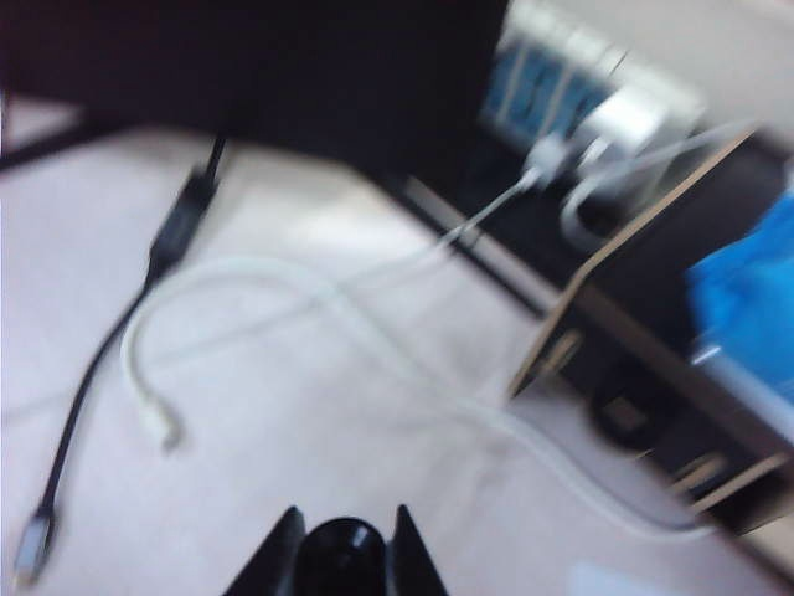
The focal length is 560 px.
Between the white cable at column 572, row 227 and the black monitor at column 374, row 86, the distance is 8 inches.
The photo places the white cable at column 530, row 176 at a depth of 18 inches.
